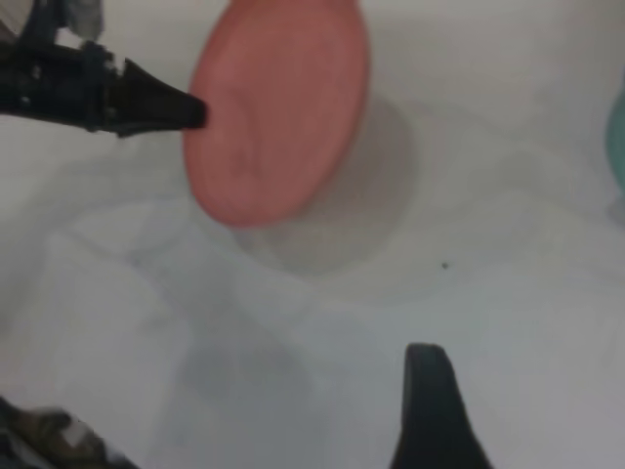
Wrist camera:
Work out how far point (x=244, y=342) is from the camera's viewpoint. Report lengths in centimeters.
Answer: About 48.6 centimeters
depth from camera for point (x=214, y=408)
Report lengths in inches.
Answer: About 18.3 inches
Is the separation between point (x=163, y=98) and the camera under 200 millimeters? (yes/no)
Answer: No
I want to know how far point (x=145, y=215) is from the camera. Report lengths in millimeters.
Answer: About 595 millimeters
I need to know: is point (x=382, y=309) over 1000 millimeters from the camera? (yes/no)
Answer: No
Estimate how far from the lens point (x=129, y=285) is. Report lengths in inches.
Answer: About 21.9 inches
